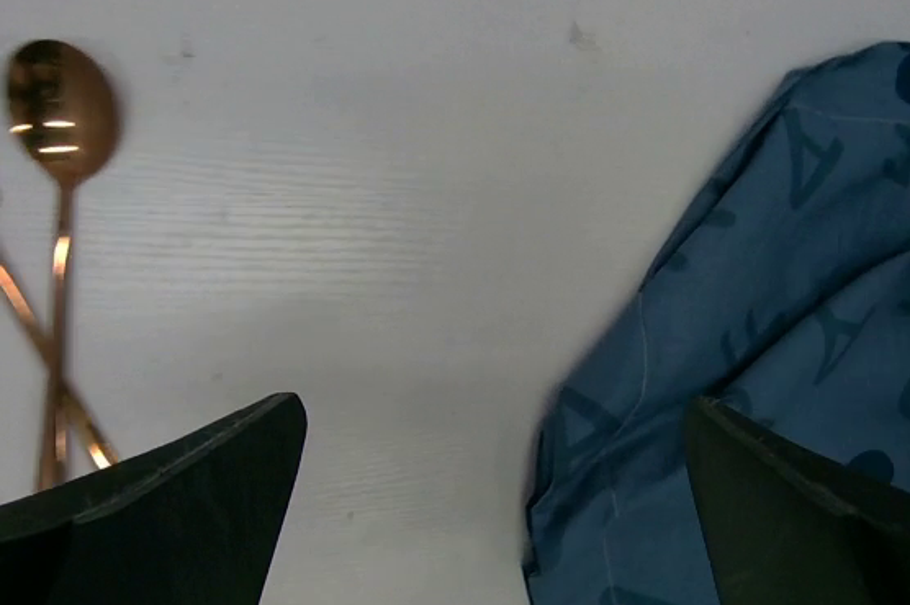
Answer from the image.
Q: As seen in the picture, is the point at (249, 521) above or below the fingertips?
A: below
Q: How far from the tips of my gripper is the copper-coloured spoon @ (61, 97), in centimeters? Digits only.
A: 22.7
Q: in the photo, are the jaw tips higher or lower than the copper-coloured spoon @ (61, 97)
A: lower
